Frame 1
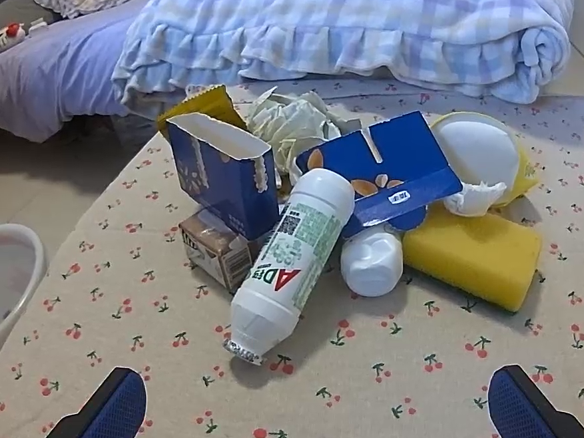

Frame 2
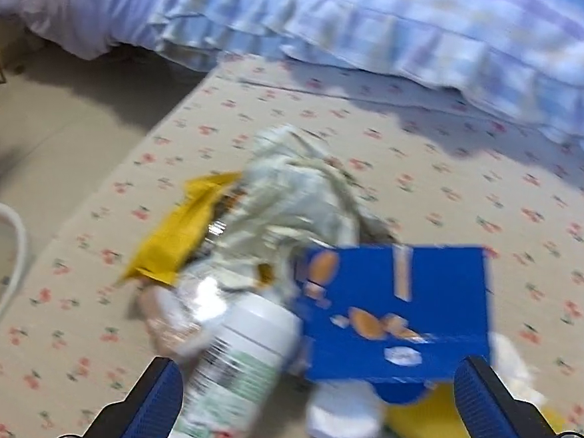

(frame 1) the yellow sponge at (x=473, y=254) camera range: 0.24 m
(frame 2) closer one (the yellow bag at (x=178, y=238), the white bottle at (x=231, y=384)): the white bottle
